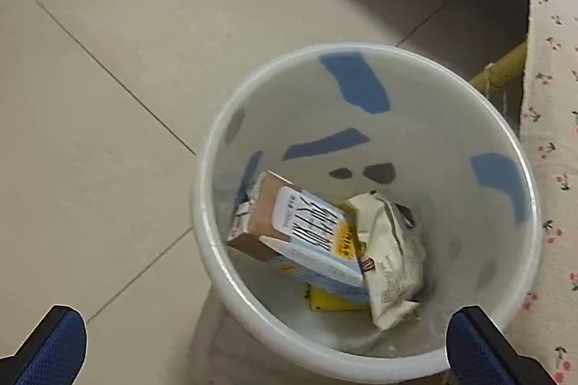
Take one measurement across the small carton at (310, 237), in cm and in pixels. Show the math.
True size ≈ 5.4 cm
Edge pixels: (292, 275), (328, 203)
Size in the image = √((328 − 292)² + (275 − 203)²) = 80 px
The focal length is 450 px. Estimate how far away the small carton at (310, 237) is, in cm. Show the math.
Distance = focal length × true size ÷ size in the image = 450 × 5.4 ÷ 80 = 30.4 cm
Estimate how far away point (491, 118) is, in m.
0.237
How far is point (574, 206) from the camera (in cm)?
21.4
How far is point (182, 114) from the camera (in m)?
0.585
